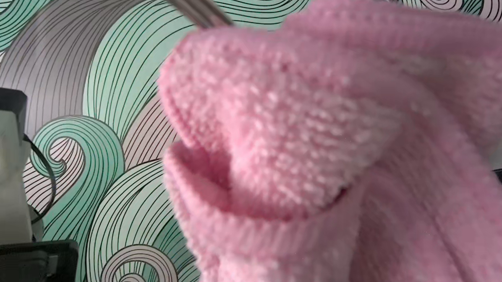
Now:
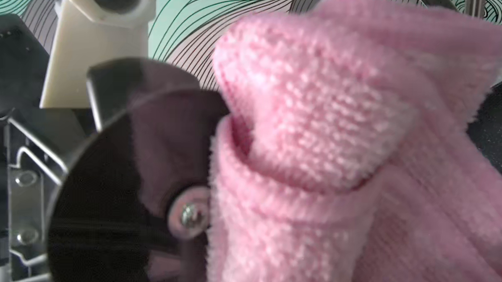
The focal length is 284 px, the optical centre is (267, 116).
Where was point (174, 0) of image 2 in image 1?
[166, 41]
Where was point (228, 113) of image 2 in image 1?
moved
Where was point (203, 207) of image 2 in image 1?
moved
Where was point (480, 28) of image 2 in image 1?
moved
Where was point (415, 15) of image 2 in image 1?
moved
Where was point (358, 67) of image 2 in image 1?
moved
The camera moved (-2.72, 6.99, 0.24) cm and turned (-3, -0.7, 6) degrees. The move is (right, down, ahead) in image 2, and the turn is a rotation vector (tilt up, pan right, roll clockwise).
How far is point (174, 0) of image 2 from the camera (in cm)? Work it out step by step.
Match in image 1: (166, 41)
Lens distortion: small, but non-square pixels can throw off triangulation
Estimated depth ~ 60.5 cm
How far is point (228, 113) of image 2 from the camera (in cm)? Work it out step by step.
Match in image 1: it moved, so can't triangulate
Estimated depth ~ 6.6 cm
